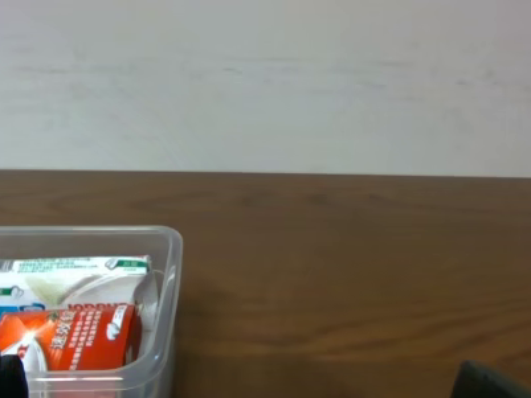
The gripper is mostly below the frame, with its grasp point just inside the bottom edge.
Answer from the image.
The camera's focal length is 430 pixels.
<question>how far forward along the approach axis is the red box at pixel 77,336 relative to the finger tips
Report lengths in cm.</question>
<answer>12.4 centimeters.</answer>
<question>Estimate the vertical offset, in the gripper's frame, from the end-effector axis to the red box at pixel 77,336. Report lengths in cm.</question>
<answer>8.0 centimeters down.</answer>
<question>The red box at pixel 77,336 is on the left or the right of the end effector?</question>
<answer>Left.</answer>
